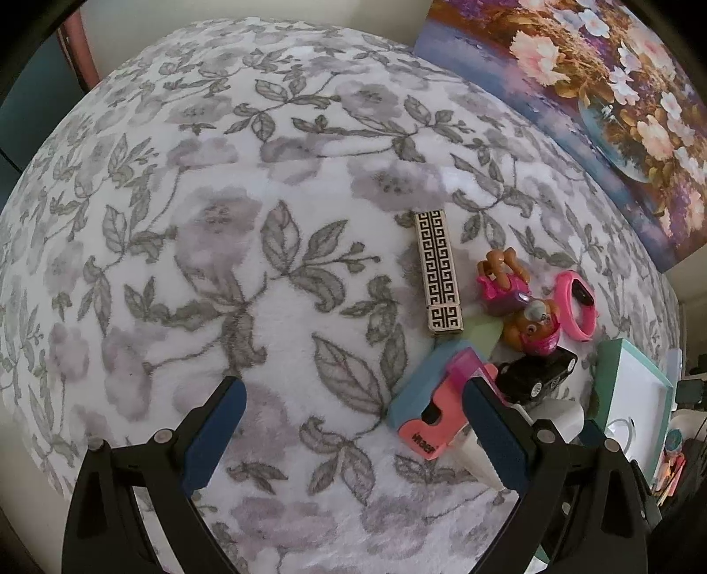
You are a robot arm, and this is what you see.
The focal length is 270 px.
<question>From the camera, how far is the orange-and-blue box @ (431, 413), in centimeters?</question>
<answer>13.7 centimeters</answer>
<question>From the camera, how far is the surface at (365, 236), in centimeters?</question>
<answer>17.2 centimeters</answer>
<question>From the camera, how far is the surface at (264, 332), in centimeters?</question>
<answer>15.1 centimeters</answer>
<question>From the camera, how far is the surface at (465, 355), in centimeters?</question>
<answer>13.6 centimeters</answer>
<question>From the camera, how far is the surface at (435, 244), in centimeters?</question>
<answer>16.3 centimeters</answer>
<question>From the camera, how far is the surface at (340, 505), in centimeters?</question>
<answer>13.3 centimeters</answer>
